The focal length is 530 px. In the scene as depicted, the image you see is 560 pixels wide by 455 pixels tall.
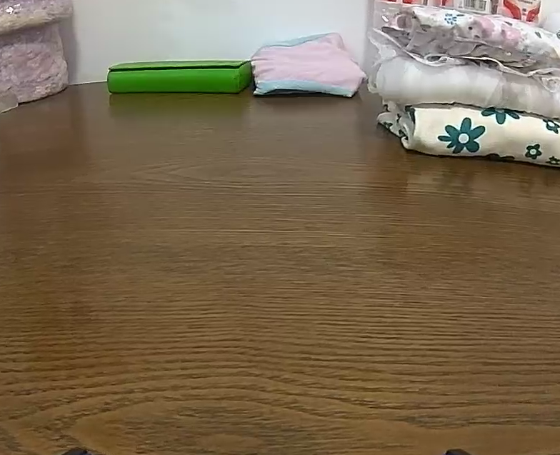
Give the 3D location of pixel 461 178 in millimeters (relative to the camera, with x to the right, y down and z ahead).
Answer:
(128, -38, 366)

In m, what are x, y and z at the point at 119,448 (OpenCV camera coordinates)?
(-0.051, 0.069, 0.154)

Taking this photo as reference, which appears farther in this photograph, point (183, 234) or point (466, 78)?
point (466, 78)

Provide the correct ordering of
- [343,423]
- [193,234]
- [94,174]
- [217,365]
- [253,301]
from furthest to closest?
[94,174] > [193,234] > [253,301] > [217,365] > [343,423]

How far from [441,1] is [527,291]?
0.482m

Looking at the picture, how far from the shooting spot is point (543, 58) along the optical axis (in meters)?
0.361

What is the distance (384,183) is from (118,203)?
0.557 ft

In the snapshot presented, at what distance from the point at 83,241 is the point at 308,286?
4.91 inches

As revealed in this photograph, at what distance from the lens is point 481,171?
38.5 cm

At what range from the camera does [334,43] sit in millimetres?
642

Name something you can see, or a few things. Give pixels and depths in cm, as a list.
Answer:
- green case (177, 77): 56.4 cm
- small folded pink cloth (309, 66): 58.2 cm
- brown wooden table (277, 302): 22.7 cm

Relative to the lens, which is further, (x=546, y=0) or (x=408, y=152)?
(x=546, y=0)

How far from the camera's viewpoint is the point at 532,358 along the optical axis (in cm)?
19.7

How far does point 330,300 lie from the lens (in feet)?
0.753

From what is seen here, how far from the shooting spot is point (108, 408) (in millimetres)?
169

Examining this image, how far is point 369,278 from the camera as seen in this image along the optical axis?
0.246 meters

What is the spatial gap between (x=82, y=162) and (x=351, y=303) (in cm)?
25.1

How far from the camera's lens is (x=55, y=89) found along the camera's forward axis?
610mm
